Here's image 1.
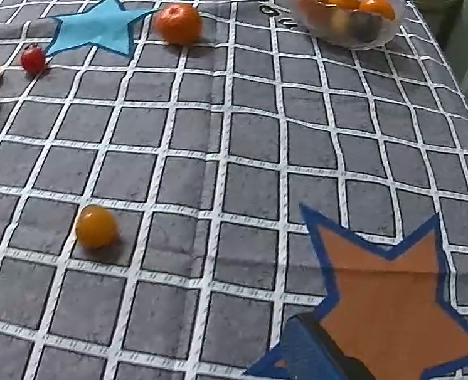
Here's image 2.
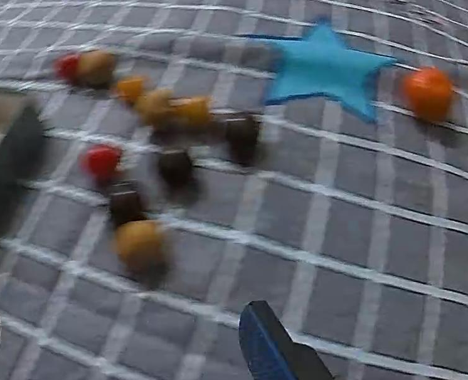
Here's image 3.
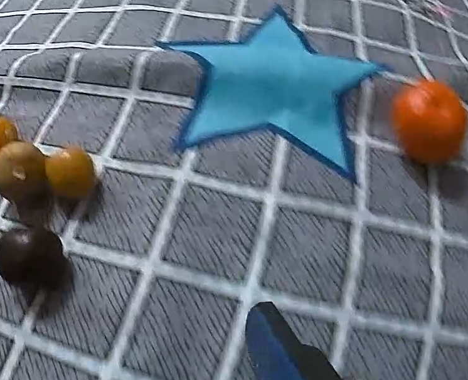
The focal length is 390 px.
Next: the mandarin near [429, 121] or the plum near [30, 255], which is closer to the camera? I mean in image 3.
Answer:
plum
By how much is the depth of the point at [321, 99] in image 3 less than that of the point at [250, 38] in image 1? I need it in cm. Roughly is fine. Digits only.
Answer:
14
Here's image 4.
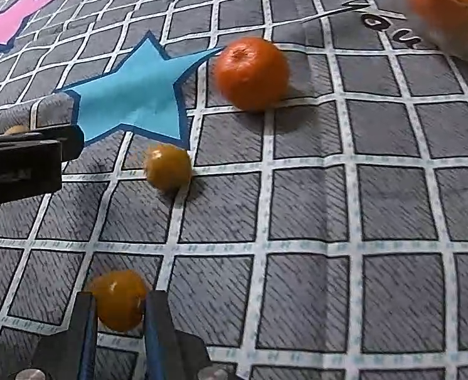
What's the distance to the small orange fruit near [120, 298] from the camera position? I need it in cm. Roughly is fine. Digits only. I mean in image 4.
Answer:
12
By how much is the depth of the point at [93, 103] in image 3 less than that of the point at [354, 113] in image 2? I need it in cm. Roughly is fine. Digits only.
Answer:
7
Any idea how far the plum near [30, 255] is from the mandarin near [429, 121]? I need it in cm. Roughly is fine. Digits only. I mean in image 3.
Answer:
18
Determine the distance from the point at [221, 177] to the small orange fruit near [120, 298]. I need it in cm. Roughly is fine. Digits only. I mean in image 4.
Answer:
8
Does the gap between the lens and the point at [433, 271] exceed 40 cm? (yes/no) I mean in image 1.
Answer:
No.
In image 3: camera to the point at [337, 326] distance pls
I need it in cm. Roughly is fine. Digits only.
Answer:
14
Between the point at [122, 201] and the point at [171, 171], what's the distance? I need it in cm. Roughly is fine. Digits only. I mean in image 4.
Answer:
3
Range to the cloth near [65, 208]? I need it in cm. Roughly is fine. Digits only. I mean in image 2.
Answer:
21
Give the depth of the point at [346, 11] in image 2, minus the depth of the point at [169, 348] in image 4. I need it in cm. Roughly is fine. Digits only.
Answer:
24
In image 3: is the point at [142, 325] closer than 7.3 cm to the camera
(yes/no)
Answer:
No.
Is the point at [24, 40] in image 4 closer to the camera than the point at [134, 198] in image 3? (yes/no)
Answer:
No.
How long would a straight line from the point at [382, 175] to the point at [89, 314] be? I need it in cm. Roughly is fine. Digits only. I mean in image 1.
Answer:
21
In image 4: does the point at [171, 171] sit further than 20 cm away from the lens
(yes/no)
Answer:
No.
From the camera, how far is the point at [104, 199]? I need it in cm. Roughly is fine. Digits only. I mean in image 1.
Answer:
22
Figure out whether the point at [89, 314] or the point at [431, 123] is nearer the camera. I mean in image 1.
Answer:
point at [89, 314]
